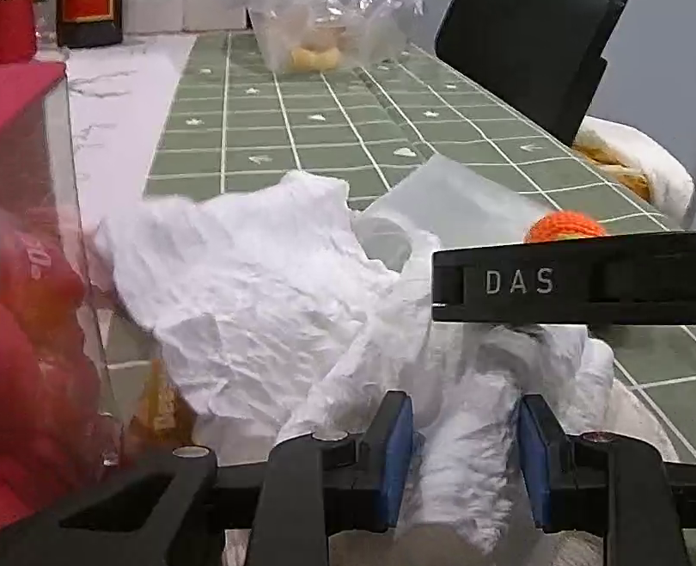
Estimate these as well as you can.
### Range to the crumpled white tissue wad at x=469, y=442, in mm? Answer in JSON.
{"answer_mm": 129}

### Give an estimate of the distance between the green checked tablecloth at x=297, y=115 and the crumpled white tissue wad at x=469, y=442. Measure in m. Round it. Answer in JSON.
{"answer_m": 0.41}

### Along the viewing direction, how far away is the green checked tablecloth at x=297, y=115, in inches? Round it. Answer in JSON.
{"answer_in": 20}

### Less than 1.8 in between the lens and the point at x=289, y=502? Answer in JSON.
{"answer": false}

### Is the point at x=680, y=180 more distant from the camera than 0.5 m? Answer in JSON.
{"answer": true}

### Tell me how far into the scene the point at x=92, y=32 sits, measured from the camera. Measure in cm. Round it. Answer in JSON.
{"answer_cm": 76}

